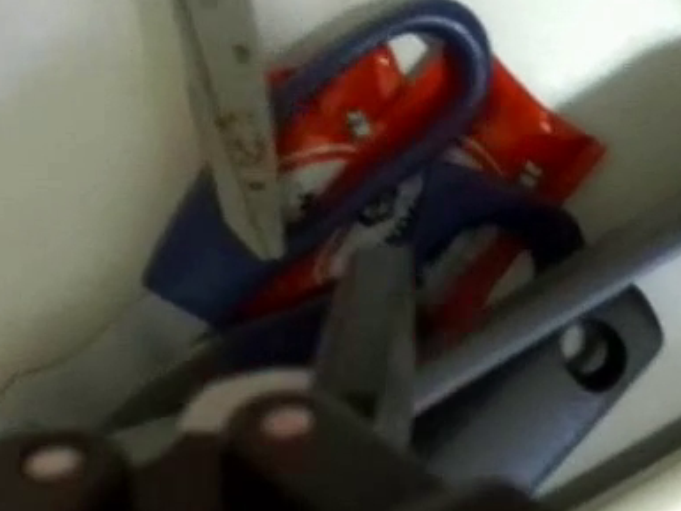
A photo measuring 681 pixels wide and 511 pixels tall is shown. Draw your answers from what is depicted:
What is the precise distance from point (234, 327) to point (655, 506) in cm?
8.9

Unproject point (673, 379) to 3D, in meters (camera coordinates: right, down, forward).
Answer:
(0.069, 0.026, 0.264)

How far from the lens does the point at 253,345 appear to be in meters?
0.251

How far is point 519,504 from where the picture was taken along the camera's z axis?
97 mm

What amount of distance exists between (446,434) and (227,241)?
0.053 m

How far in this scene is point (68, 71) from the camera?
0.816 feet

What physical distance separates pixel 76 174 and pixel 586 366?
0.105 m

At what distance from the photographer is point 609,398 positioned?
24.8 centimetres

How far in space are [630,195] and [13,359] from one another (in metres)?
0.127

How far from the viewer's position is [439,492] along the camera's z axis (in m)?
0.101

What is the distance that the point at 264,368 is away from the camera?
0.255 m

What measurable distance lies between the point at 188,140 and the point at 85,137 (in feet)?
0.061

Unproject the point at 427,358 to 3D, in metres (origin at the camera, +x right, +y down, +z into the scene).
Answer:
(0.015, 0.017, 0.218)

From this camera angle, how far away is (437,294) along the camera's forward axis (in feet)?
0.859

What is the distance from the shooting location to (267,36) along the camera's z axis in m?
0.251

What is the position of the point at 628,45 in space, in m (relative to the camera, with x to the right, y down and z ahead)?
(0.060, -0.044, 0.261)

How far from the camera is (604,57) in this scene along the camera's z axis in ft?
0.858
